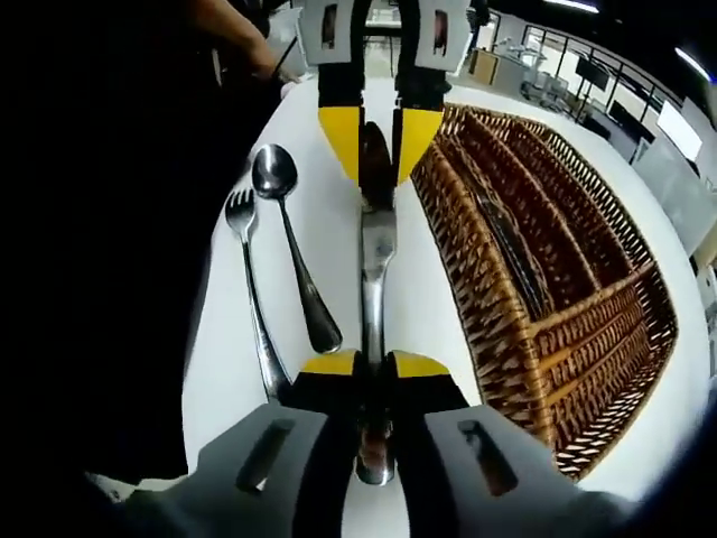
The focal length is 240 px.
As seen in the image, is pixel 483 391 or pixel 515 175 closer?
pixel 483 391

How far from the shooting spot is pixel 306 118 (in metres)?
0.303

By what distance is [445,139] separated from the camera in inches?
10.23

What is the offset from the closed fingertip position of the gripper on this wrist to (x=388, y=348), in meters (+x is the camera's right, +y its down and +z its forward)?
(-0.001, 0.001, 0.000)

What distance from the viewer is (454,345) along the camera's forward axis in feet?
0.422

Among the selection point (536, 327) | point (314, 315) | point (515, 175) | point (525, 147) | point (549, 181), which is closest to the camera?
point (536, 327)

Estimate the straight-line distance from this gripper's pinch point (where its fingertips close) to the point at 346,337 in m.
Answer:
0.026

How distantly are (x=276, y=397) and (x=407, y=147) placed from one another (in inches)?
6.02

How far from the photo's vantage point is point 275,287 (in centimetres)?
14.8

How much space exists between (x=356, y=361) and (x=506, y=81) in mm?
5653

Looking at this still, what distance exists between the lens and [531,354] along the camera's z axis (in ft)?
0.255

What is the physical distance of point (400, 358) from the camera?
102 mm

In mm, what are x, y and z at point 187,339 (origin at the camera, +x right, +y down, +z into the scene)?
(-126, 61, 118)

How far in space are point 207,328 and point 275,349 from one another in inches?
2.11

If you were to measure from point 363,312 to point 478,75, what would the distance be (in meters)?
5.750

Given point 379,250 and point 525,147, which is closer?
point 379,250

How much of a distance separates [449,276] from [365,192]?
79 mm

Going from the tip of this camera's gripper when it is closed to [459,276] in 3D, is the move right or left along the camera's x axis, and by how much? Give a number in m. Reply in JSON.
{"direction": "right", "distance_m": 0.045}

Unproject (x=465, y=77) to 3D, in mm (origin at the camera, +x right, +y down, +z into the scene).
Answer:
(1985, -3613, 3717)

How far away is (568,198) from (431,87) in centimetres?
21.0

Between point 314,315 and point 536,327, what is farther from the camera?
point 314,315

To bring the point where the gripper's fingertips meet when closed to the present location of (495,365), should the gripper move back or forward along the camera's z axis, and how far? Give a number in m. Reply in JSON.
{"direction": "back", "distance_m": 0.026}

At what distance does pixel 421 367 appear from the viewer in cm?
9.3

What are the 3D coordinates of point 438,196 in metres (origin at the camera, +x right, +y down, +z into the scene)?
(0.049, -0.039, 0.166)

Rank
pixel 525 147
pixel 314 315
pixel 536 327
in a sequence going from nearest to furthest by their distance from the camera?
pixel 536 327 < pixel 314 315 < pixel 525 147

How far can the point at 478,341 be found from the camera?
0.119 m

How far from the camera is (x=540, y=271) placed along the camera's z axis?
15.2 centimetres
